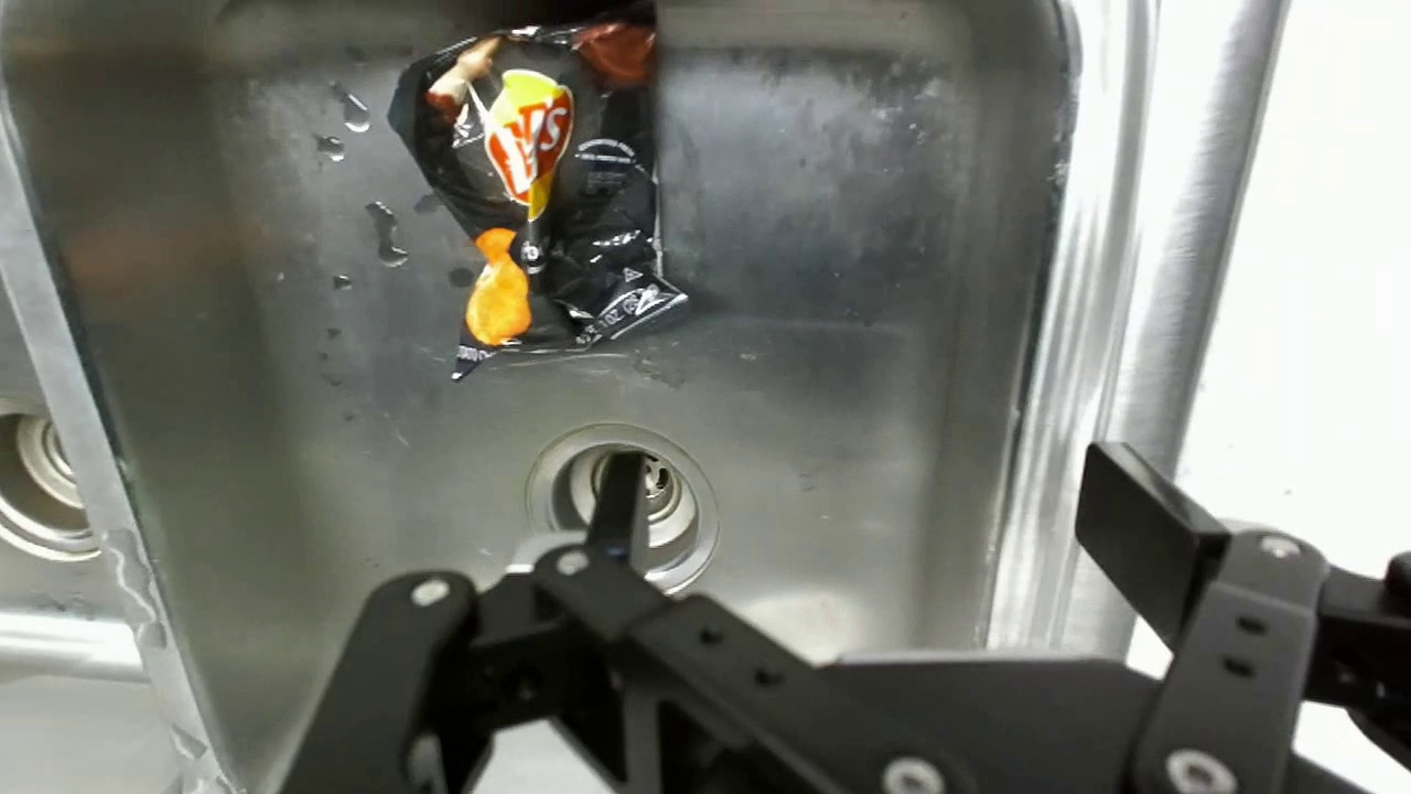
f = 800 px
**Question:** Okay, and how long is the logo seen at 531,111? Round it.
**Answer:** About 5 cm

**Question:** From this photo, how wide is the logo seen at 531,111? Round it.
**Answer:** About 3 cm

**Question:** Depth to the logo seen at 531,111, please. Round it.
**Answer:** About 34 cm

